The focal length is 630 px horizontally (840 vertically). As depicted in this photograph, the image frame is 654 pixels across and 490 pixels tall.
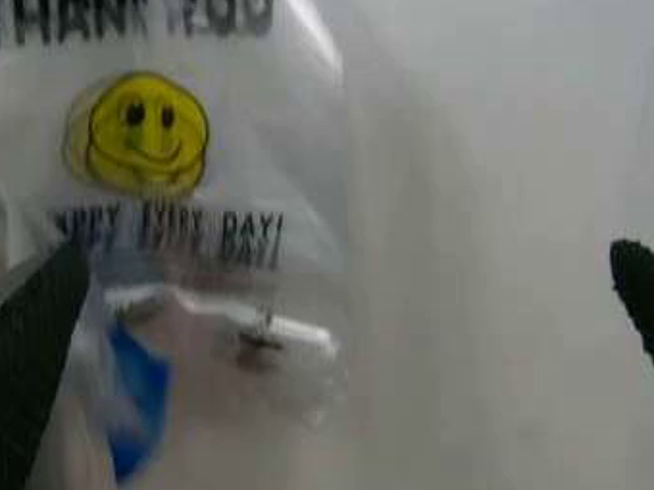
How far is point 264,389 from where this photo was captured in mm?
495

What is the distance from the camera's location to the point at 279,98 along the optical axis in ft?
1.415

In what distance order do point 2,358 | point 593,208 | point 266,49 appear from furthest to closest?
1. point 593,208
2. point 266,49
3. point 2,358

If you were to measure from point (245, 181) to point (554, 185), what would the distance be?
0.244 metres

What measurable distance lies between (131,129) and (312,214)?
0.159 meters

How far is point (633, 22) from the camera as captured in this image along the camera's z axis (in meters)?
0.469

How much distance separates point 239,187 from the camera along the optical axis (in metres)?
0.461

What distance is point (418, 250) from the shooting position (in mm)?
525

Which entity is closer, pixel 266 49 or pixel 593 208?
pixel 266 49

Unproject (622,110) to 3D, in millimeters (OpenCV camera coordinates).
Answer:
(222, -76, 487)

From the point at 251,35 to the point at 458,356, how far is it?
0.275m

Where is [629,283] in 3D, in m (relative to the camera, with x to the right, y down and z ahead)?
(0.056, 0.005, 0.120)

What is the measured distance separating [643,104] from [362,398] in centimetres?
28.7

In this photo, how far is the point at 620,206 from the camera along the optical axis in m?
0.508

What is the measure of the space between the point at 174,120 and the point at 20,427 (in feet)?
1.282

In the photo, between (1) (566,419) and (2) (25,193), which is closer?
(2) (25,193)

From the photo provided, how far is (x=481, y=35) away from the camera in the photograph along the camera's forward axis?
47.4 cm

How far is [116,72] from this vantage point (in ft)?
1.550

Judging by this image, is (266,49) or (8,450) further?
(266,49)

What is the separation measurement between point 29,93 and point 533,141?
0.383 metres

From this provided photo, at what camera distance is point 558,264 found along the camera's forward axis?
0.524 meters

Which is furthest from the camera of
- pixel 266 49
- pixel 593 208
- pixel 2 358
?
pixel 593 208

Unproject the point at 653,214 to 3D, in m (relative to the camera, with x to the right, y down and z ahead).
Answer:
(0.256, -0.018, 0.510)
